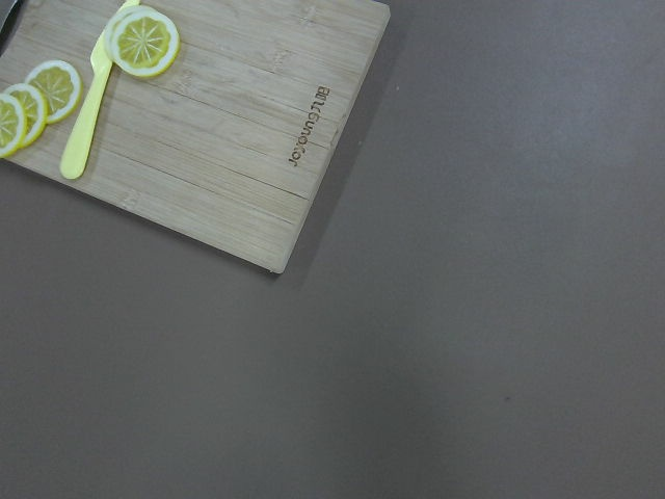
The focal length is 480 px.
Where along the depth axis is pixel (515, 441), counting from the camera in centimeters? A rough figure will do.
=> 36 centimeters
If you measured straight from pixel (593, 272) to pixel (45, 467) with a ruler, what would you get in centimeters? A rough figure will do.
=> 47 centimeters
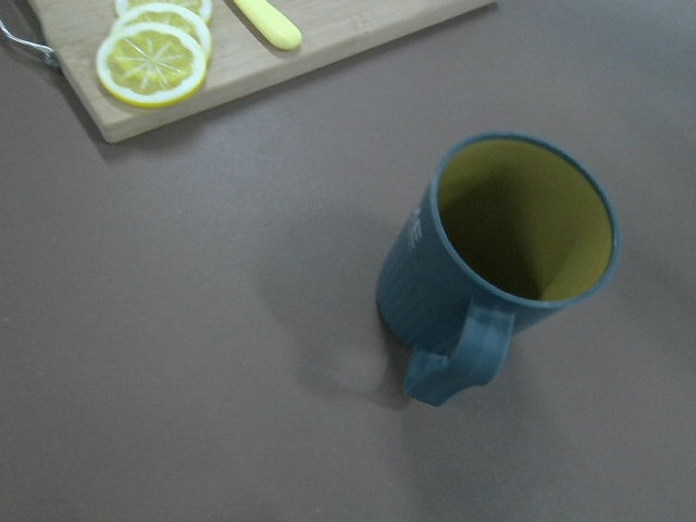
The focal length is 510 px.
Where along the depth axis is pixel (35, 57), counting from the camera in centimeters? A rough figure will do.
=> 30 centimeters
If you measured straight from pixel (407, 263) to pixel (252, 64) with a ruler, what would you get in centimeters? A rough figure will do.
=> 17 centimeters
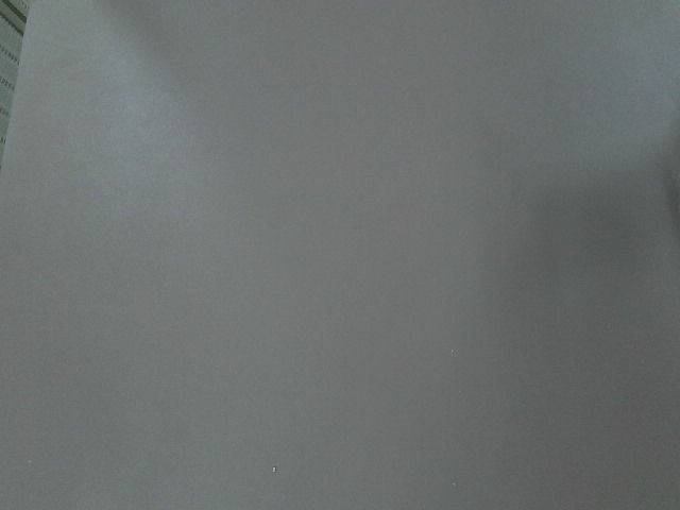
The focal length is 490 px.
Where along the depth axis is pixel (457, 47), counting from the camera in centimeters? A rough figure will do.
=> 44 centimeters
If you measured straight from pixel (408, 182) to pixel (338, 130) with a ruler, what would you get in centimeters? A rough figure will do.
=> 8 centimeters
